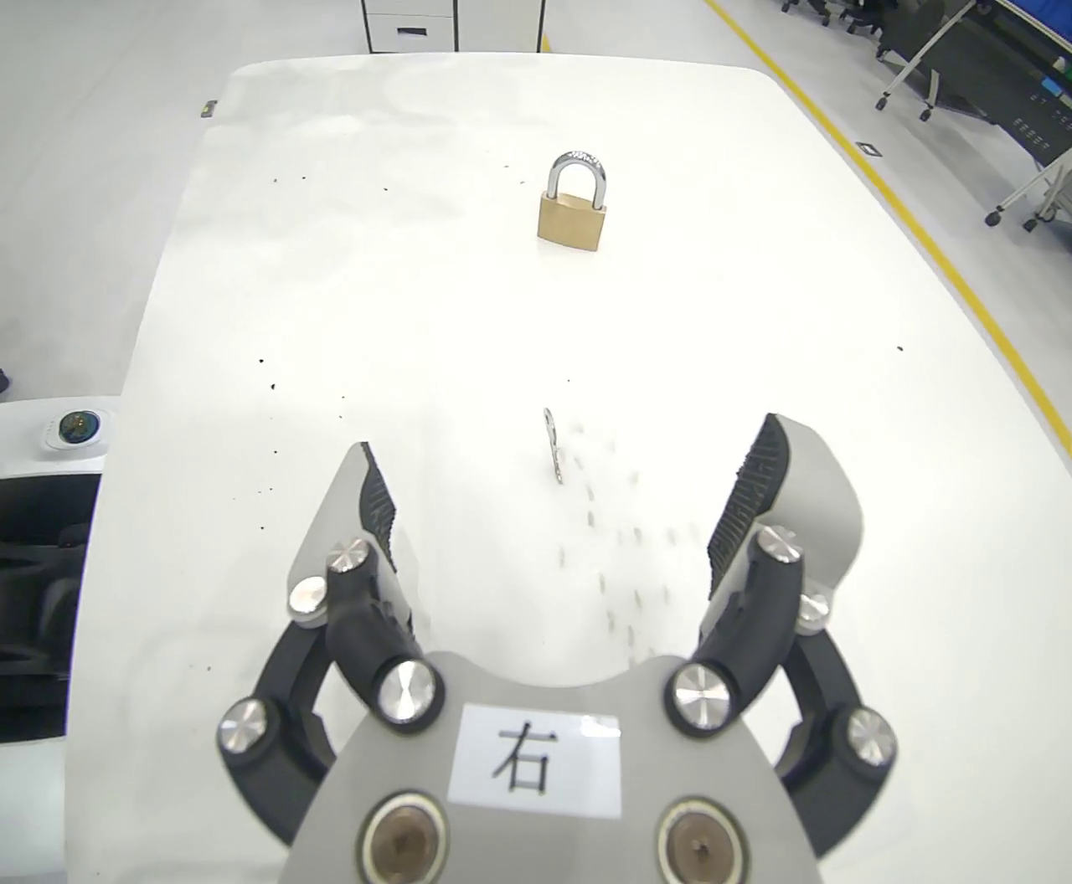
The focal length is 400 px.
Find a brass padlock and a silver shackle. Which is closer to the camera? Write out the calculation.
Brass padlock: at (571, 222), depth ≈ 26.6 cm
Silver shackle: at (574, 157), depth ≈ 24.0 cm
Compare the depths: 24.0 < 26.6
Closer to the camera: silver shackle
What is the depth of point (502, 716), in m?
0.053
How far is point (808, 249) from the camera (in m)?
0.307
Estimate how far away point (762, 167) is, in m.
0.354
